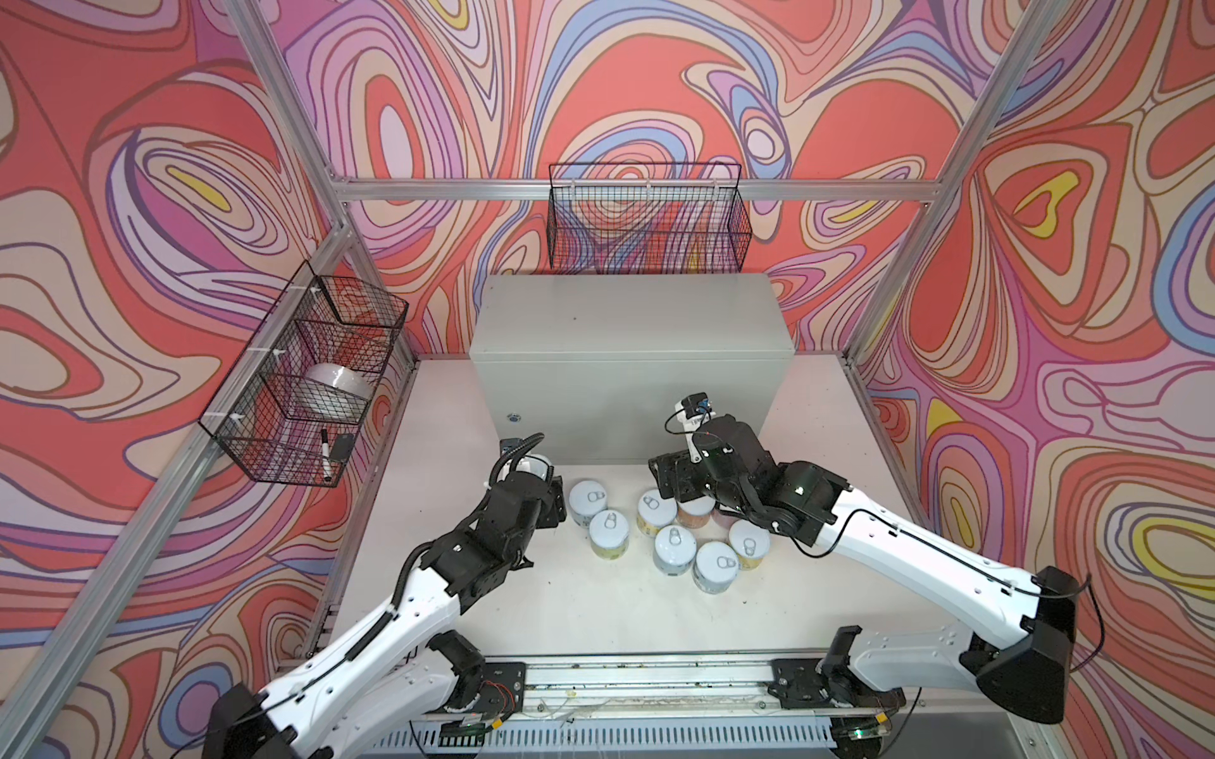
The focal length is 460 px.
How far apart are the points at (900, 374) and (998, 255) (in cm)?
34.0
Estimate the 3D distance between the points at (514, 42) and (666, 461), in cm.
72.7
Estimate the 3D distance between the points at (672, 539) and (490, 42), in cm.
90.6
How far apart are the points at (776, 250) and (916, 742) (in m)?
0.934
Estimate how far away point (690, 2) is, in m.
0.739
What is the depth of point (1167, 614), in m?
0.564
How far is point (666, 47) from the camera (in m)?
0.774
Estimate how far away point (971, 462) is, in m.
0.859
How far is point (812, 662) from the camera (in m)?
0.768
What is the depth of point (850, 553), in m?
0.490
